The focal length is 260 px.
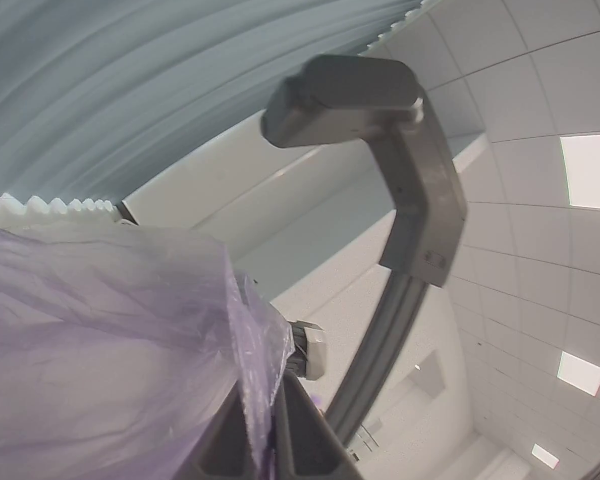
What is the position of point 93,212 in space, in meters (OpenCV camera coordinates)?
(-1.327, -0.181, 1.369)

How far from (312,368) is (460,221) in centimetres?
47.2

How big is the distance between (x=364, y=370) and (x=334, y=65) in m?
0.232

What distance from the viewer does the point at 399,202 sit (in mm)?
218

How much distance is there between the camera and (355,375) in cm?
21.8

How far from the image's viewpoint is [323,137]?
0.192 m

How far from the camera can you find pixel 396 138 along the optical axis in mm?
191

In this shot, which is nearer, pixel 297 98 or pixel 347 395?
pixel 297 98

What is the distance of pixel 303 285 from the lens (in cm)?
139.8

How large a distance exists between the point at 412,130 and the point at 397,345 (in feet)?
0.584

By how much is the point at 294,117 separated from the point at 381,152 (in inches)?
3.55

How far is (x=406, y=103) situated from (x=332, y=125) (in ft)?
0.165

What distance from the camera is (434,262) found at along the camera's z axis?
0.212 metres

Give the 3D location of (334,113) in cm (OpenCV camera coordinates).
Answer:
(2.2, -7.3, 14.4)

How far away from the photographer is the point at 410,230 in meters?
0.212

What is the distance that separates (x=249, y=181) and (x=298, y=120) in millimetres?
2160

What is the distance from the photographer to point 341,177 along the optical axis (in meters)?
2.498

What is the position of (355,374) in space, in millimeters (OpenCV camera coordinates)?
(51, 119, 218)

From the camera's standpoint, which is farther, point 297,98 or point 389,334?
point 389,334

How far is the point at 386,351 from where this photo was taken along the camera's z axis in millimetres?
217
